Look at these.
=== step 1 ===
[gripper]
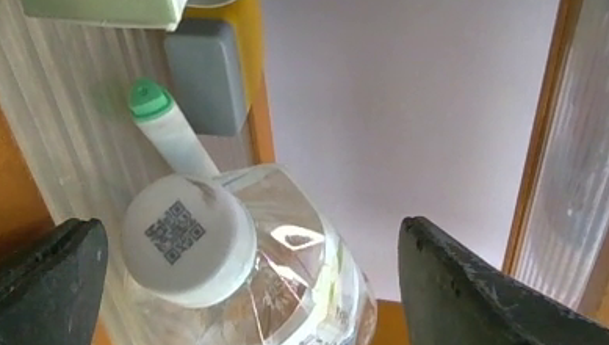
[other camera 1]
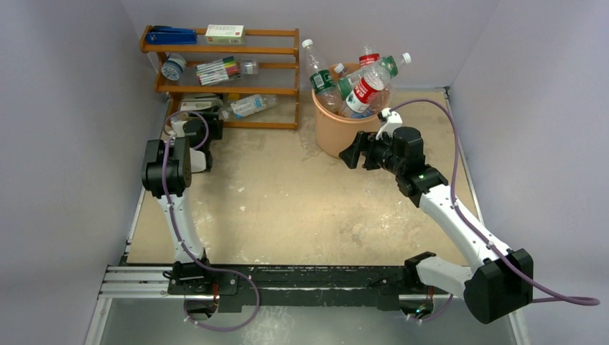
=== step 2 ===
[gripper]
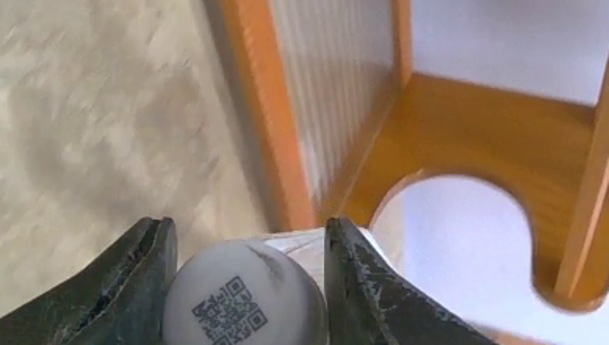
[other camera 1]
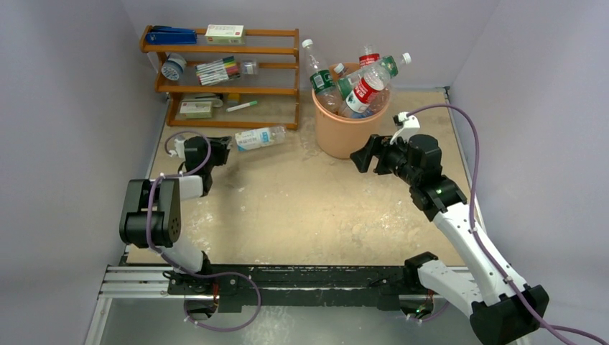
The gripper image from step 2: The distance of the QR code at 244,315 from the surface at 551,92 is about 43.9 centimetres.
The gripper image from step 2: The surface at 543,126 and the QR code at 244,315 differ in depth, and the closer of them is the QR code at 244,315.
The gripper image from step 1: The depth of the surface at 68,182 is 16.9 centimetres.
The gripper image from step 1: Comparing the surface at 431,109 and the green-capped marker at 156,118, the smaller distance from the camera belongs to the green-capped marker at 156,118.
